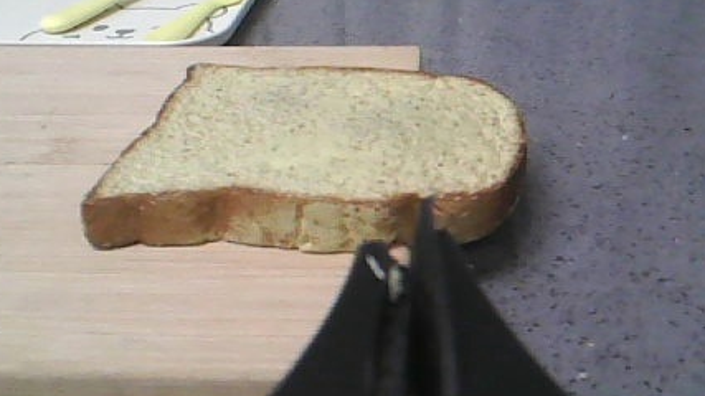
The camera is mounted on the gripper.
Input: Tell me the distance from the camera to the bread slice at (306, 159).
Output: Around 281 mm.
